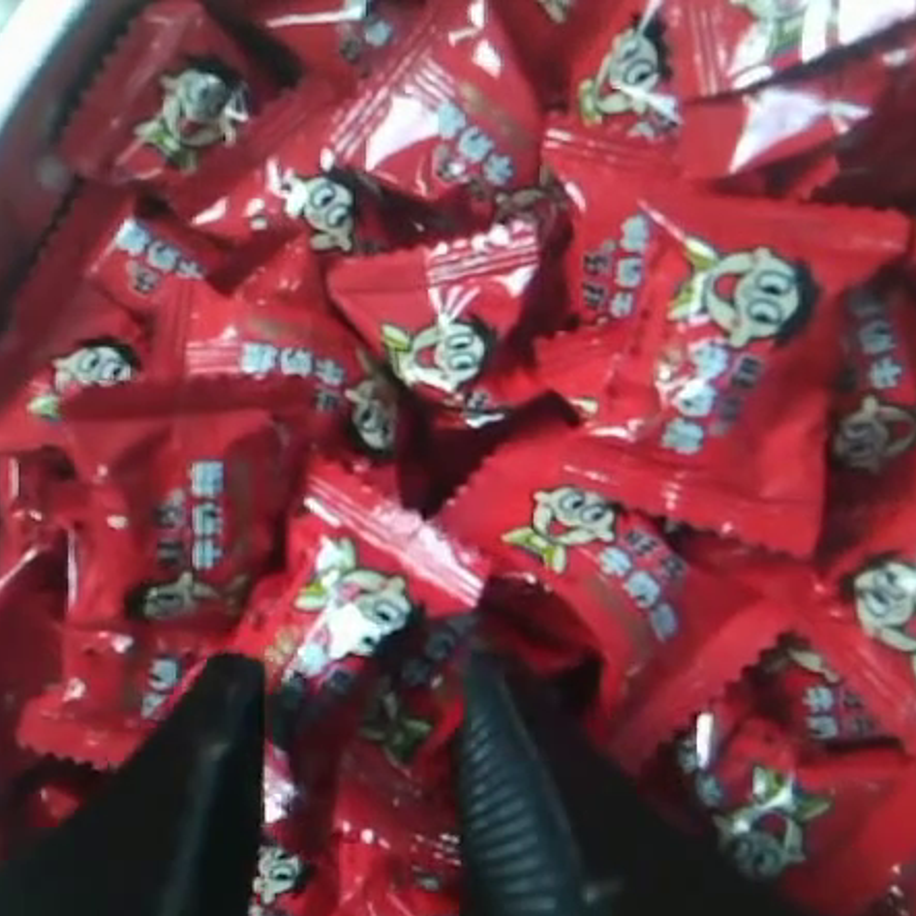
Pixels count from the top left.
red candies (x, y): 706,350
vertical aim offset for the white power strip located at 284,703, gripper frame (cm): not visible
